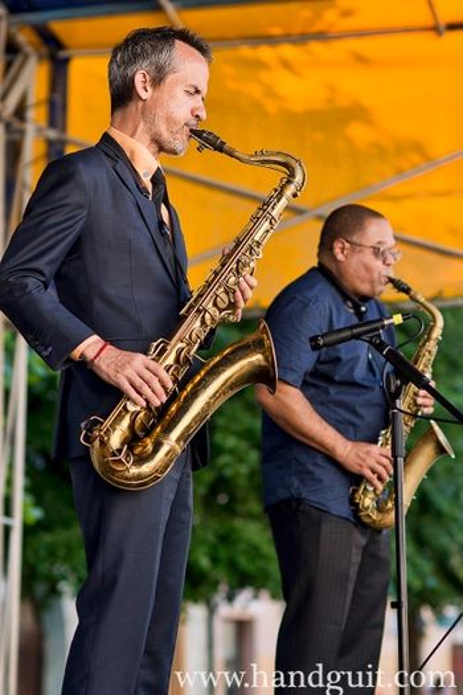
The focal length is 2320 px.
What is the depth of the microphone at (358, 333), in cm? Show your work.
Edges: (310, 346), (419, 319)
Actual span across the line of sight ≈ 34.2 cm
Span in the image = √((419 - 310)² + (346 - 319)²) = 112 px
Depth = focal length · actual span / span in the image = 2320 · 34.2 / 112 = 708.4 cm
